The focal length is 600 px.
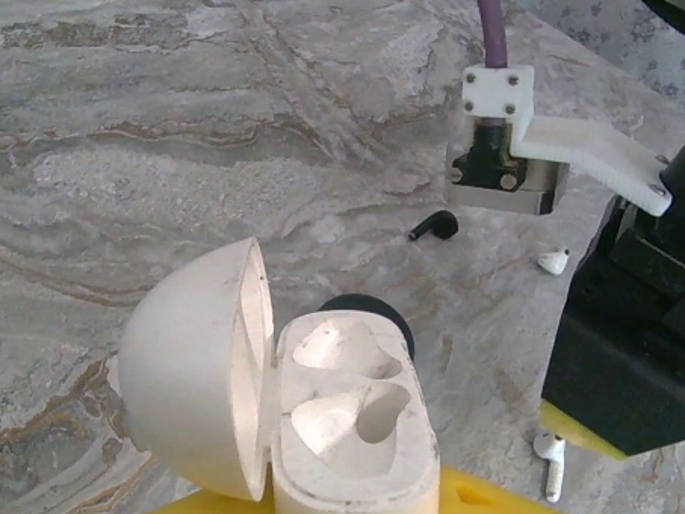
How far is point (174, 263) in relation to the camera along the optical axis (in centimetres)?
28.1

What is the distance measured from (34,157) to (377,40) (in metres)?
0.29

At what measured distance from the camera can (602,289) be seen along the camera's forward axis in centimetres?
18.8

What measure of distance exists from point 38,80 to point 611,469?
36.5cm

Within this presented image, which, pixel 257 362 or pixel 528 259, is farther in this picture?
pixel 528 259

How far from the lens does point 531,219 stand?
39.1cm

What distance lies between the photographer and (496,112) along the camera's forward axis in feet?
0.64

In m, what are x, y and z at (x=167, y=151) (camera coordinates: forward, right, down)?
(0.329, -0.096, -0.058)

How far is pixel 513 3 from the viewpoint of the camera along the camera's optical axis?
2.119 ft

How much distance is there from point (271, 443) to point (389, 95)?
39.7 cm

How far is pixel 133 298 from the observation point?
10.27 inches

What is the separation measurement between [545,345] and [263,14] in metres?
0.32

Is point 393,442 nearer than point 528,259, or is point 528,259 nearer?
point 393,442

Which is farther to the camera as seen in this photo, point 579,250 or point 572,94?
point 572,94

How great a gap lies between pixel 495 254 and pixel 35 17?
12.56 inches

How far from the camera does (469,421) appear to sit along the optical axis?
0.27 meters

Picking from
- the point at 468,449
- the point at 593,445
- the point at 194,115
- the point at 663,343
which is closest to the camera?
the point at 663,343

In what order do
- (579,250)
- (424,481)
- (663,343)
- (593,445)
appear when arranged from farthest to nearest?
(579,250), (593,445), (663,343), (424,481)

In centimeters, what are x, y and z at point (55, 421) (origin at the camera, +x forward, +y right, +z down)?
(21.6, -10.6, 6.1)

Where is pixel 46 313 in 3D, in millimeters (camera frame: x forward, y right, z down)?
(243, -122, 23)

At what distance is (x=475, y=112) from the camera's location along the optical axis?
7.76 inches

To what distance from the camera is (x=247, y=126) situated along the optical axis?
14.38 inches

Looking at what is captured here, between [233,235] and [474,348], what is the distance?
0.445ft
